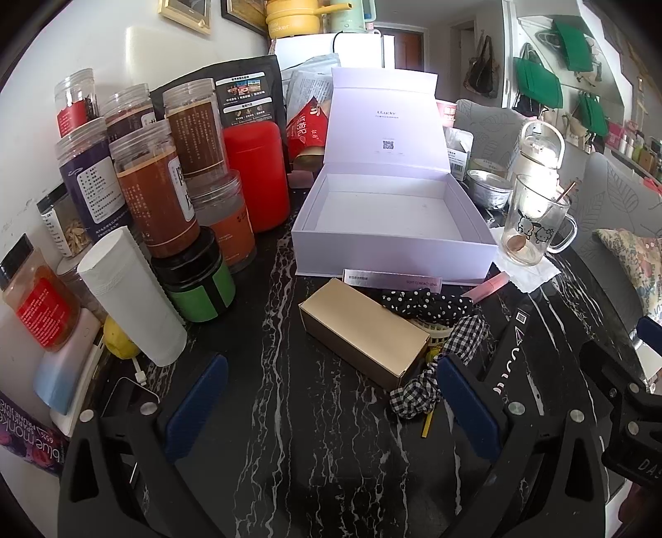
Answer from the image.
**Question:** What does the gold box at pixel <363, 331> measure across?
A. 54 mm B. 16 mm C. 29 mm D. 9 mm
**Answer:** A. 54 mm

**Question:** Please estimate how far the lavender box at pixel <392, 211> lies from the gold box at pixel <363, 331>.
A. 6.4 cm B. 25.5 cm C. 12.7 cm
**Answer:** B. 25.5 cm

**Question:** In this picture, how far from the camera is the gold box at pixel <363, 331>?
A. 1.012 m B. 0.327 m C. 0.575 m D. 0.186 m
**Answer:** D. 0.186 m

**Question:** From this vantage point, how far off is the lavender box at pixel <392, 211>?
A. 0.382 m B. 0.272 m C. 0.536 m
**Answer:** A. 0.382 m

